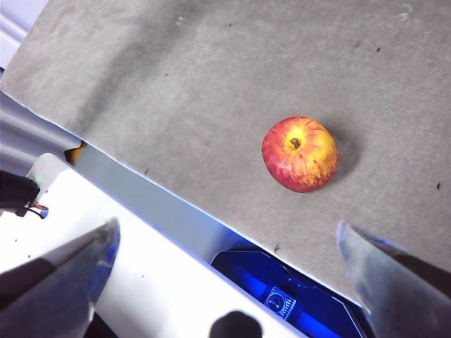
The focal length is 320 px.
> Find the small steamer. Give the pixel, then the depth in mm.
No small steamer in view, so I can't say.
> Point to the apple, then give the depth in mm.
(x=299, y=154), 290 millimeters
